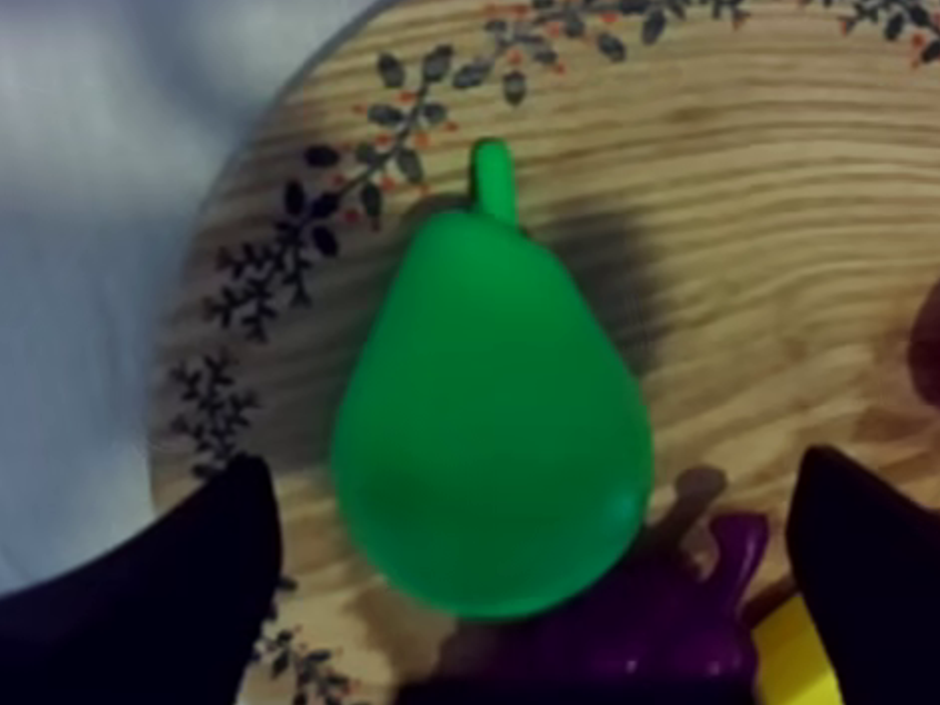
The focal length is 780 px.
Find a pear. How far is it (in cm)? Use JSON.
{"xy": [491, 438], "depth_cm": 14.8}
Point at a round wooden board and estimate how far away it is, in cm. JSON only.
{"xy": [795, 128], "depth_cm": 18.6}
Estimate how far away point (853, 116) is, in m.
0.187
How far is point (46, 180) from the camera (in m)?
0.165
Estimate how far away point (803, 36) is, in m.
0.175
